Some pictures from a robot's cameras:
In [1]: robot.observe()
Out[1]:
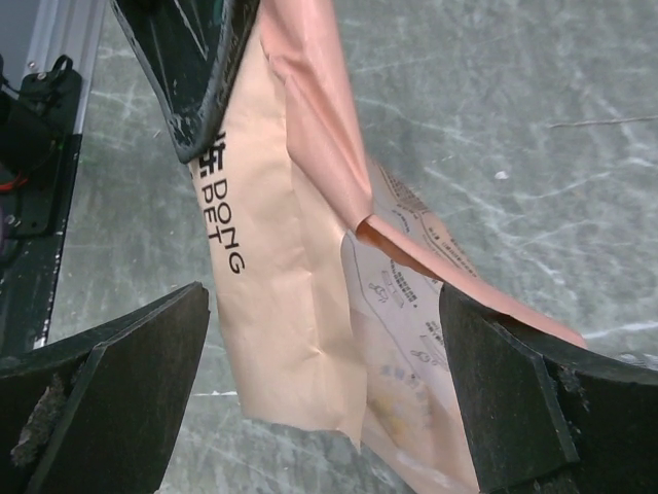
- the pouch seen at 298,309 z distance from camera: 12.5 centimeters.
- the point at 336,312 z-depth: 12.0 centimeters.
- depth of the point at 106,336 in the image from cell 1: 9.5 centimeters.
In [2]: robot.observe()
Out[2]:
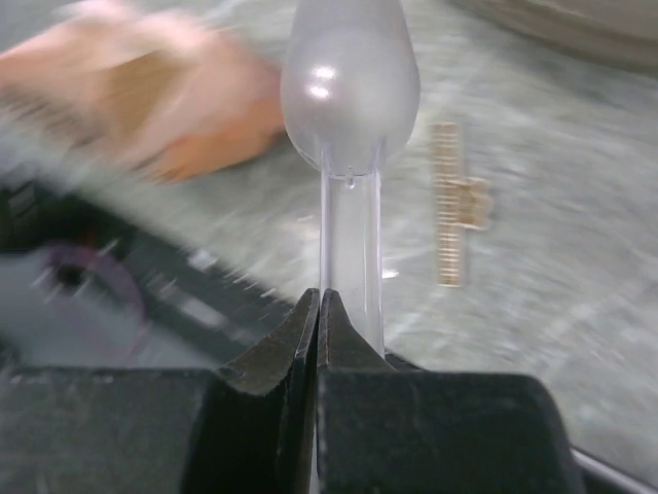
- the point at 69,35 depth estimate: 23.6 centimeters.
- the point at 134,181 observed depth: 51.5 centimeters.
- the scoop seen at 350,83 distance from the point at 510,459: 13.4 centimeters.
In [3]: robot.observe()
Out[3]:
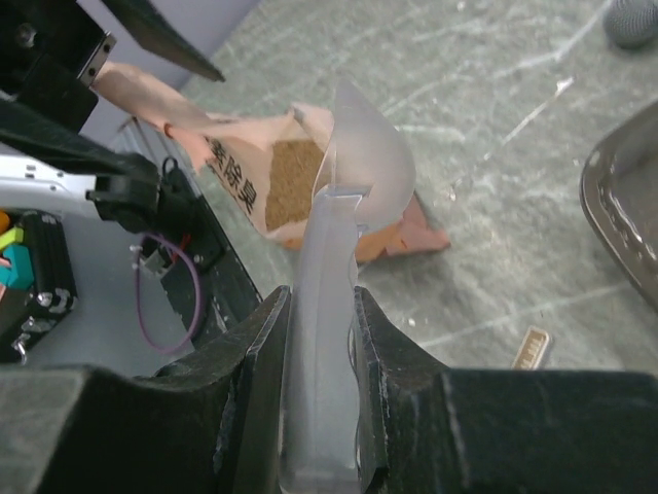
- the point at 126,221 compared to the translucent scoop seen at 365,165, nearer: The translucent scoop seen at 365,165.
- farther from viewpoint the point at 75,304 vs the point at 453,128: The point at 75,304.
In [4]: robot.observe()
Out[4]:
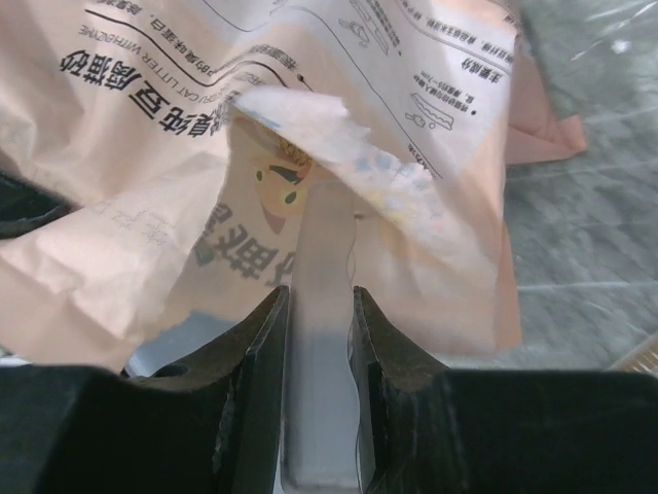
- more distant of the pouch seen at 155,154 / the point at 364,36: The point at 364,36.
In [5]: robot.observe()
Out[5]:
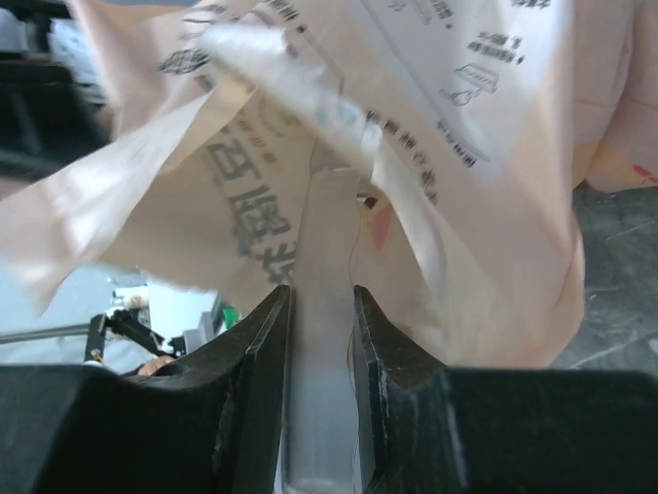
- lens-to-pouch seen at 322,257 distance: 15.6 centimeters.
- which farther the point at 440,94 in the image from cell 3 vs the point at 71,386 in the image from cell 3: The point at 440,94 in the image from cell 3.
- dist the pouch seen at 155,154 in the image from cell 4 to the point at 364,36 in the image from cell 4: 9.8 centimeters.
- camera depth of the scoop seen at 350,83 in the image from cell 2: 14.2 centimeters.
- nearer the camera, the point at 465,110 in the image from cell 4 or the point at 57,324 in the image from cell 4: The point at 57,324 in the image from cell 4.
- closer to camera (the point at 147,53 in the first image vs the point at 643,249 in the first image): The point at 147,53 in the first image.
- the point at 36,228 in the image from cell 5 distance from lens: 10.9 centimeters.
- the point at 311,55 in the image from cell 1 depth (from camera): 11.6 centimeters.
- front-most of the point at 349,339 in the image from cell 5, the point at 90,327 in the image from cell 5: The point at 349,339 in the image from cell 5.
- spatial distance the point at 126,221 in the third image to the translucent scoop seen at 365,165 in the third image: 43.3 centimeters.
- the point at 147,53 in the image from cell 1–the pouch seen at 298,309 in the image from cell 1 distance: 11.1 centimeters.
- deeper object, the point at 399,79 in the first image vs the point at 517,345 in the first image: The point at 399,79 in the first image.
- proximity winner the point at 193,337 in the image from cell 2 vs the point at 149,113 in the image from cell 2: The point at 149,113 in the image from cell 2.
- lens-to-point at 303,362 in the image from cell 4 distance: 13.4 centimeters.
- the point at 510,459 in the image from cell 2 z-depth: 2.9 centimeters.
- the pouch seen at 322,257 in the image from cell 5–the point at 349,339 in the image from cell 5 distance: 3.4 centimeters.
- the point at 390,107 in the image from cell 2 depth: 14.8 centimeters.
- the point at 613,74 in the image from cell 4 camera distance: 21.8 centimeters.
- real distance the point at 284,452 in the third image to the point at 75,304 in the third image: 70.5 centimeters.
